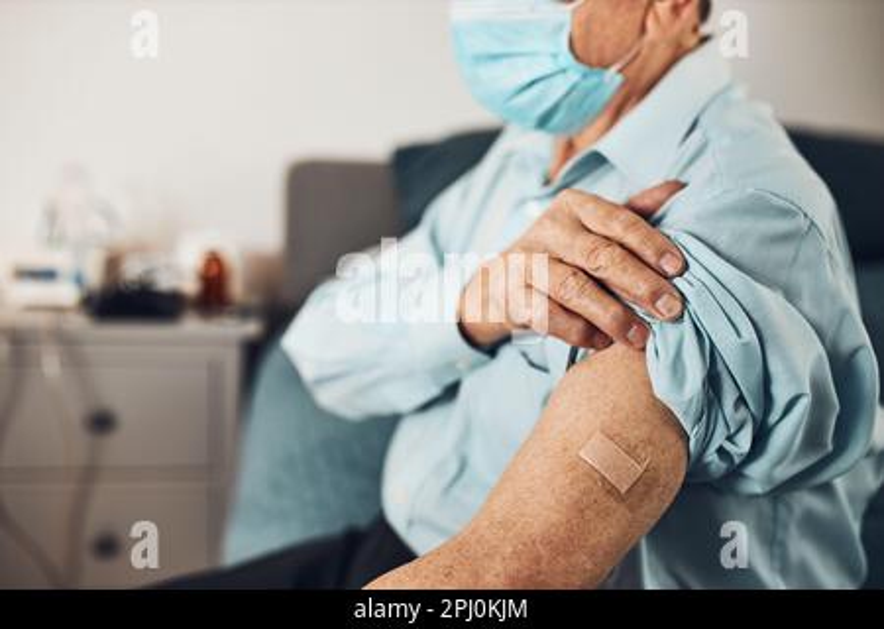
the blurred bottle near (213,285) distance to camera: 6 feet
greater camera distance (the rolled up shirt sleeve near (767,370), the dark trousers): the dark trousers
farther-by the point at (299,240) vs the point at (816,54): 1 foot
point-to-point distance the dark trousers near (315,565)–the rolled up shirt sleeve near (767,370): 2 feet
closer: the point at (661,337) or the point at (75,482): the point at (661,337)
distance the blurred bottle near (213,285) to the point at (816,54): 3 feet
